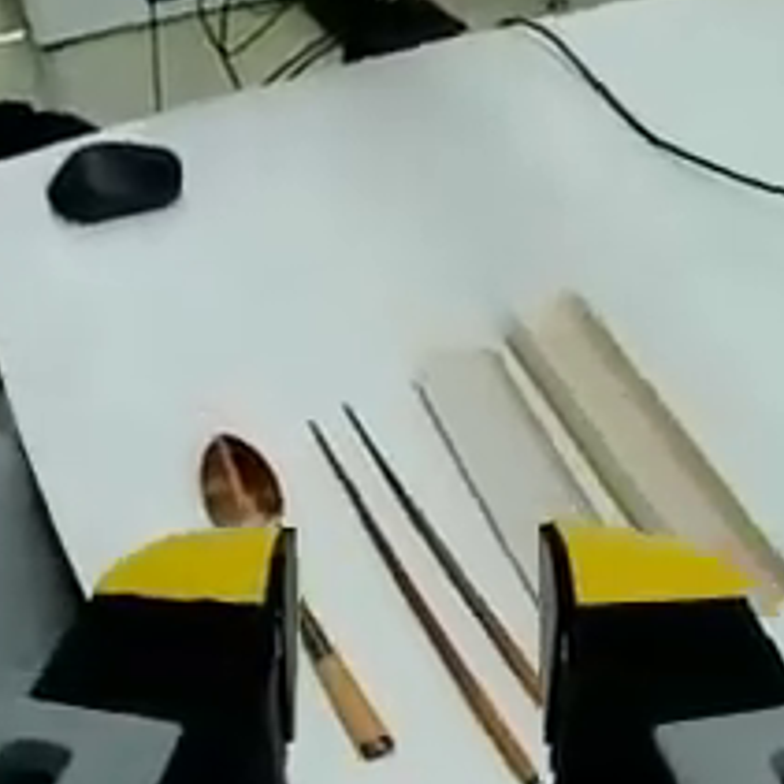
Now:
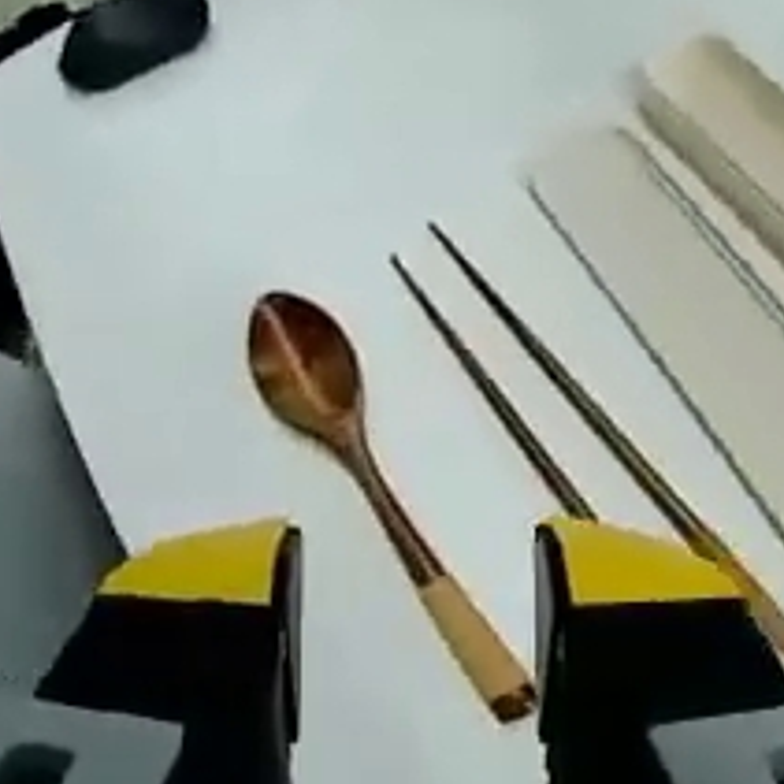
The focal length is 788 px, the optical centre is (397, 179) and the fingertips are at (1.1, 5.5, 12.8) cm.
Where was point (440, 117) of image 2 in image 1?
[358, 317]
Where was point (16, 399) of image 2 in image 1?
out of view
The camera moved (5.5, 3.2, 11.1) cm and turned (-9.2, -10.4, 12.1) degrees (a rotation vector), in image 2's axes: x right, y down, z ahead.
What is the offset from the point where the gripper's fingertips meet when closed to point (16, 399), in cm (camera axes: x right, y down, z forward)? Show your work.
In image 1: out of view, so can't triangulate
Estimated depth: about 30.6 cm
Right of the camera: about -16.6 cm
Down from the camera: about 9.6 cm
Offset = (right, down, depth) - fingertips = (-16.6, 9.6, 30.6) - (1.1, 5.5, 12.8) = (-17.7, 4.1, 17.8) cm
Between the fingers? no
